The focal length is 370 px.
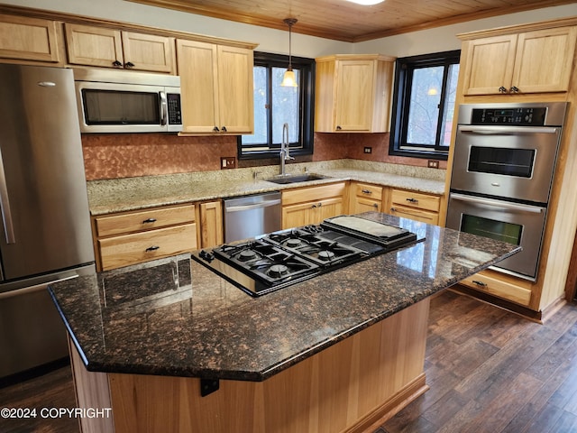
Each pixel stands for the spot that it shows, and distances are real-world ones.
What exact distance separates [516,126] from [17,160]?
336 centimetres

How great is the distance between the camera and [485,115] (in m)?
3.00

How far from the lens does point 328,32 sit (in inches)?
170

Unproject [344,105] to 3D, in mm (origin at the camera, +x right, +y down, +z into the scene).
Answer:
(640, -1254, 4227)

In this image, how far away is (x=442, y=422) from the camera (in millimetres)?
2006

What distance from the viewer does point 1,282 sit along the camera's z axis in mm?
2176

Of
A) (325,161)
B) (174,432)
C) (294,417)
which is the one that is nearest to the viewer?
(174,432)

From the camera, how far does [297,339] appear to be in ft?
3.43

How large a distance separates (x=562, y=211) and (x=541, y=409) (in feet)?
5.03

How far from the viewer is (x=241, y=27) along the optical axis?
12.2 ft

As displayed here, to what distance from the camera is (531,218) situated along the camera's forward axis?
9.45 feet

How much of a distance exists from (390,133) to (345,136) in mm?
632

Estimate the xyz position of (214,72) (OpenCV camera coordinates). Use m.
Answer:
(-0.64, -1.24, 3.22)

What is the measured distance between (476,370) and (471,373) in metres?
0.05

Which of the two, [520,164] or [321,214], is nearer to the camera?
[520,164]

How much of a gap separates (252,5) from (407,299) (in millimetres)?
3083

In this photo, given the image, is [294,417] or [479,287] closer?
[294,417]

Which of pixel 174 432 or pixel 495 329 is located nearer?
pixel 174 432

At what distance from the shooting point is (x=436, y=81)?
409 cm

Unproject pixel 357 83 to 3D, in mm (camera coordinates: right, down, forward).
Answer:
(766, -1477, 4133)

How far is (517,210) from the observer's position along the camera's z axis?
2.93 m

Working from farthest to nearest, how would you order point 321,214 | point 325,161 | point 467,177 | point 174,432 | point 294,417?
point 325,161 > point 321,214 > point 467,177 > point 294,417 > point 174,432

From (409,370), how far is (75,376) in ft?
5.52
